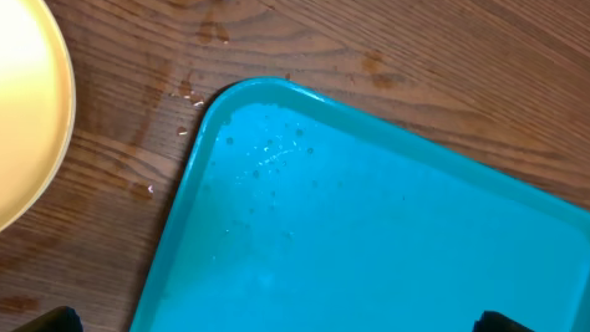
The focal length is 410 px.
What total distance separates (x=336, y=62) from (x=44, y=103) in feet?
0.64

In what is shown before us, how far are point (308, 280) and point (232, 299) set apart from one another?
0.06 m

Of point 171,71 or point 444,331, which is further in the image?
point 444,331

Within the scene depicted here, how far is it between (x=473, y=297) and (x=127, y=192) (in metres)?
0.30

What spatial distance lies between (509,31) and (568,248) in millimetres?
210

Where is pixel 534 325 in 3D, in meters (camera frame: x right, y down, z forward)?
(0.225, 0.150, 0.379)

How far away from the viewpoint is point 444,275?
34.3 centimetres

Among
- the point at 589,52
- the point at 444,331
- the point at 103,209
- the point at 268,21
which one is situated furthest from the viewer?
the point at 589,52

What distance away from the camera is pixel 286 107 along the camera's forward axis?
0.952ft

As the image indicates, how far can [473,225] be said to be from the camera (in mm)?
351

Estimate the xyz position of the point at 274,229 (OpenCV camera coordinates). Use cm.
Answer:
(-1.5, 4.6, 29.1)

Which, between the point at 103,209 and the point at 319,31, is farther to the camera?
the point at 319,31

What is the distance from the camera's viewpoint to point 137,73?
0.849ft

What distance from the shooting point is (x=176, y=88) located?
0.27 m

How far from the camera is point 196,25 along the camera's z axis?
0.27 m

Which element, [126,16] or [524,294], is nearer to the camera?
[126,16]

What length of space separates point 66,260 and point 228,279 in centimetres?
10.5

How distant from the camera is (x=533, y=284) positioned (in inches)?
14.83

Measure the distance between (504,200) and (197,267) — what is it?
0.27m

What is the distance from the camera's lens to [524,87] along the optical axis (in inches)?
14.46

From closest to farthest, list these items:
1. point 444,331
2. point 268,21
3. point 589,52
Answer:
point 268,21, point 444,331, point 589,52

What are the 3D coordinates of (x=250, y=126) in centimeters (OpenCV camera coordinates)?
(-3.1, -2.7, 28.2)

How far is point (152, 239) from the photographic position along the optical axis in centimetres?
26.4
